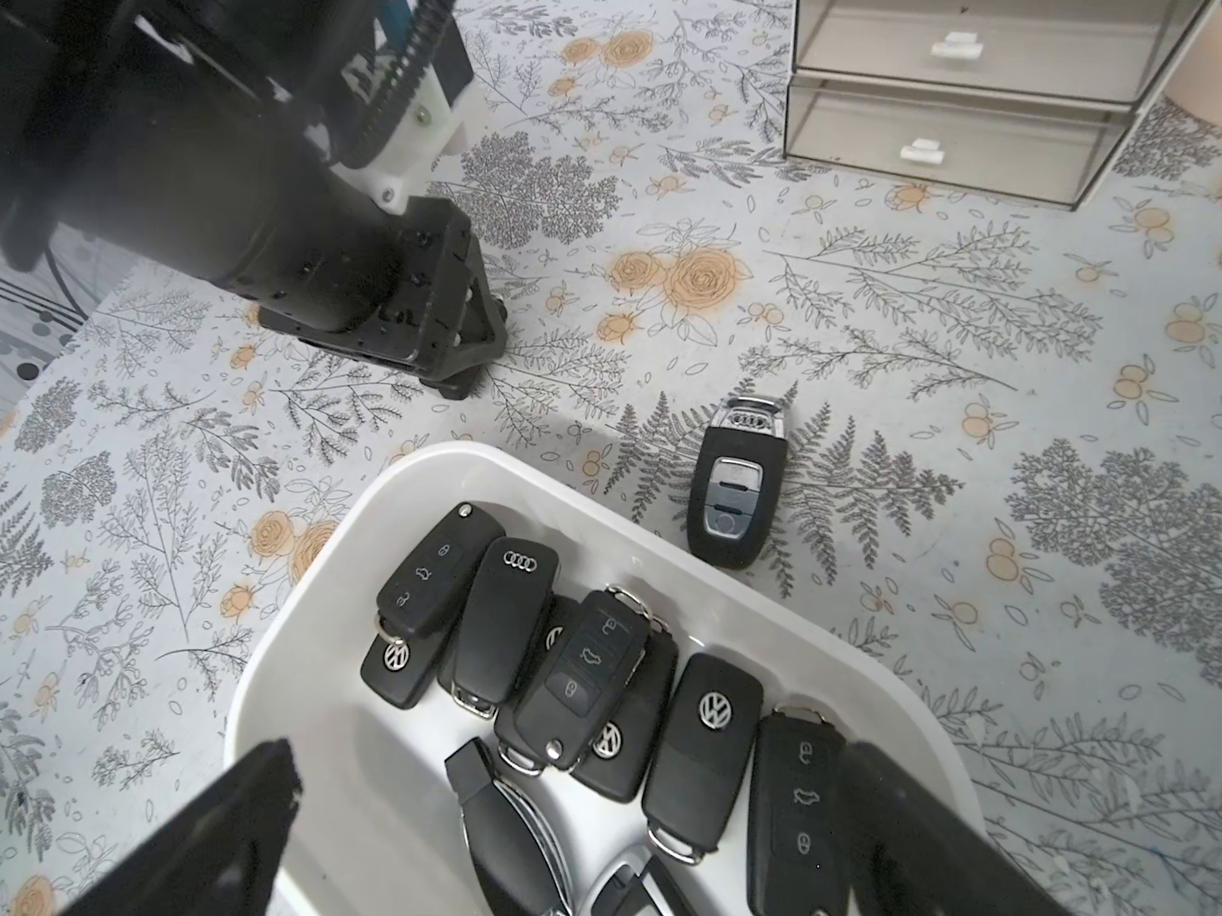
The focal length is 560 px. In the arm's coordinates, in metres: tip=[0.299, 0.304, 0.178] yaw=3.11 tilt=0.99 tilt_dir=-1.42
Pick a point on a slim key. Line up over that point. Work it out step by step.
Slim key: at (612, 768)
Going straight down, the gripper lands at: (664, 779)
Offset right in the image ≈ -0.021 m
Offset up in the image ≈ 0.004 m
Image right, in the arm's axes = (cos(yaw), sin(yaw)) = (cos(3.11), sin(3.11)) = (-1.000, 0.032)
Image up, in the arm's axes = (-sin(yaw), cos(yaw)) = (-0.032, -1.000)
Move = offset right · image right + offset up · image up = -0.021 · (-1.000, 0.032) + 0.004 · (-0.032, -1.000) = (0.021, -0.005) m
Goal = tip + move = (0.299, 0.304) + (0.021, -0.005) = (0.320, 0.299) m
Length of the move = √(0.021² + (-0.005)²) = 0.022 m
Lined up before the move (within 0.02 m)? 0.022 ≥ 0.02, so no
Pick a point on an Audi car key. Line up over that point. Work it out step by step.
Audi car key: at (734, 493)
Going straight down, the gripper lands at: (664, 779)
Offset right in the image ≈ 0.041 m
Offset up in the image ≈ 0.108 m
Image right, in the arm's axes = (cos(yaw), sin(yaw)) = (cos(3.11), sin(3.11)) = (-1.000, 0.032)
Image up, in the arm's axes = (-sin(yaw), cos(yaw)) = (-0.032, -1.000)
Move = offset right · image right + offset up · image up = 0.041 · (-1.000, 0.032) + 0.108 · (-0.032, -1.000) = (-0.044, -0.107) m
Goal = tip + move = (0.299, 0.304) + (-0.044, -0.107) = (0.255, 0.197) m
Length of the move = √((-0.044)² + (-0.107)²) = 0.116 m
Lined up before the move (within 0.02 m)? 0.116 ≥ 0.02, so no
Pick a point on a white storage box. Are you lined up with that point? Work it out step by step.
White storage box: at (379, 883)
Going straight down, the gripper lands at: (664, 779)
Offset right in the image ≈ -0.108 m
Offset up in the image ≈ -0.032 m
Image right, in the arm's axes = (cos(yaw), sin(yaw)) = (cos(3.11), sin(3.11)) = (-1.000, 0.032)
Image up, in the arm's axes = (-sin(yaw), cos(yaw)) = (-0.032, -1.000)
Move = offset right · image right + offset up · image up = -0.108 · (-1.000, 0.032) + (-0.032) · (-0.032, -1.000) = (0.109, 0.029) m
Goal = tip + move = (0.299, 0.304) + (0.109, 0.029) = (0.408, 0.333) m
Length of the move = √(0.109² + 0.029²) = 0.113 m
Lined up (within 0.02 m)? 0.113 ≥ 0.02, so no
